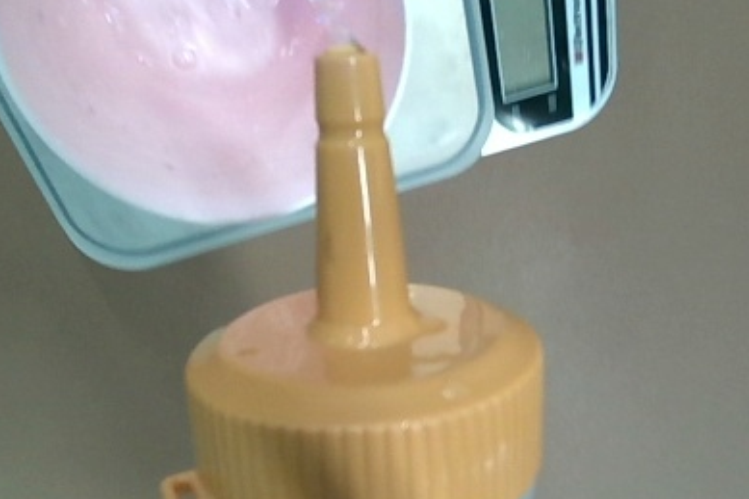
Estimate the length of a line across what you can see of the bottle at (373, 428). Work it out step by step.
Physical size ~ 5.0 cm
Edge pixels: (188, 388), (538, 465)
Apparent size = sqrt((538 - 188)**2 + (465 - 388)**2) = 358 px
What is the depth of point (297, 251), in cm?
30.8
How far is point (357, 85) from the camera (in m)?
0.093
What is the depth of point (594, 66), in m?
0.272
